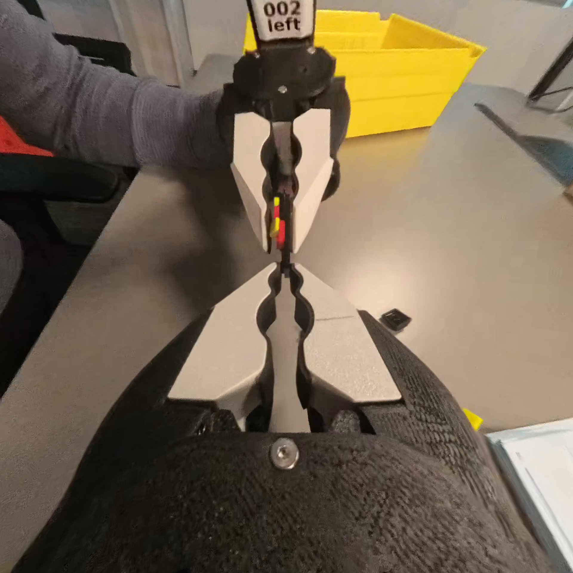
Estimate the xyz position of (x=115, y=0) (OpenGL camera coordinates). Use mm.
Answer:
(-1177, 1966, -1650)

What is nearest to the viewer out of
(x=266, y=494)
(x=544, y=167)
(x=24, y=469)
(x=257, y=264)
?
(x=266, y=494)

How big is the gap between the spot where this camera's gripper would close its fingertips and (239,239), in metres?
0.096

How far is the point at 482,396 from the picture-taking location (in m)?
0.170

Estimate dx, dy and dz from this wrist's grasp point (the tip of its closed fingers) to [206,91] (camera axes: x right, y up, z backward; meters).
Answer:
(-0.140, 0.328, -0.268)

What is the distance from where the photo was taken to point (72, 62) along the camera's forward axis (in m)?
0.250

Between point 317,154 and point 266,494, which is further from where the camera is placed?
point 317,154

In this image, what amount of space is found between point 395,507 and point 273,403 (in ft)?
0.393

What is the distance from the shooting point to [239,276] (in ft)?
0.679

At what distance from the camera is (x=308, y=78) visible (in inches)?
6.60

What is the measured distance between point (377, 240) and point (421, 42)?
1.369ft

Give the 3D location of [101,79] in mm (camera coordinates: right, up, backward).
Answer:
(-196, 219, -254)

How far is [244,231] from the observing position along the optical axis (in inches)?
9.42

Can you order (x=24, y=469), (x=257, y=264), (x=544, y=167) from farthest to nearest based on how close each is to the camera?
1. (x=544, y=167)
2. (x=257, y=264)
3. (x=24, y=469)

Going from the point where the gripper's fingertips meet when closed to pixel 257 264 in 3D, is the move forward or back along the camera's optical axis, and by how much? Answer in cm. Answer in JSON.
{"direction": "forward", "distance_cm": 6.4}

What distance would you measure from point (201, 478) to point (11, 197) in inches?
20.28

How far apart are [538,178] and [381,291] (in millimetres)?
367

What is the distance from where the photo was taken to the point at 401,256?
0.241 meters

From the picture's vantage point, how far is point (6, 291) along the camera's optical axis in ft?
0.740

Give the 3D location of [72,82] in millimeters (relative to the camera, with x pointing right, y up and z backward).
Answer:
(-222, 211, -249)

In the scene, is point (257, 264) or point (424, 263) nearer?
point (257, 264)

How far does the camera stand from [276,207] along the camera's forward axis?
0.145 meters

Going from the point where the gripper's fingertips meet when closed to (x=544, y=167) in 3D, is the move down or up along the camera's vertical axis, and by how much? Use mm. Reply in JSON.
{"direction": "up", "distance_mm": 175}

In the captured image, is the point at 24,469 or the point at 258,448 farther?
the point at 24,469

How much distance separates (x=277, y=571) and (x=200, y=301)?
170mm

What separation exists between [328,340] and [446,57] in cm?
44.9

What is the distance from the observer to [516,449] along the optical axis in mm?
145
